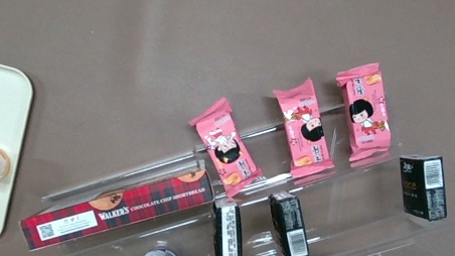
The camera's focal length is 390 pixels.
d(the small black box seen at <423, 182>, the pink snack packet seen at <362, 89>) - 145 mm
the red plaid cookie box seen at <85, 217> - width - 42 mm
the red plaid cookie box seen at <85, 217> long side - 236 mm
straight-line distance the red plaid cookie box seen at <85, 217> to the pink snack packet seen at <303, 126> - 302 mm
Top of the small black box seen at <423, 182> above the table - 143 mm
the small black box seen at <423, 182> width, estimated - 48 mm
